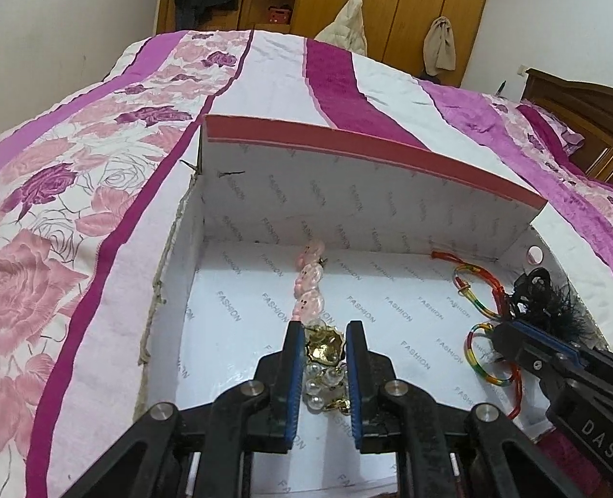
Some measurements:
Question: Give me the depth of the spot at pixel (273, 290). [cm] Number only.
Answer: 17.3

Question: Straight-line distance, the spot at pixel (229, 218) to the spot at pixel (321, 300) (cm)? Number only.
Answer: 8.1

Question: I need to know: is the spot at pixel (229, 218) nearer the camera than the spot at pixel (325, 453) is?
Answer: No.

Question: I'd like the distance from the camera to the spot at pixel (321, 300). [cm] Number only.
Answer: 15.8

Question: Which is the closer of the two, the spot at pixel (533, 184) or the spot at pixel (473, 295)?
Answer: spot at pixel (473, 295)

Question: Could you estimate how far the spot at pixel (310, 447) is from the camera (cm)? Number only.
Answer: 10.7

Question: What distance is there between the spot at pixel (310, 447) and the spot at pixel (473, 295) (cm)? Number only.
Answer: 16.6

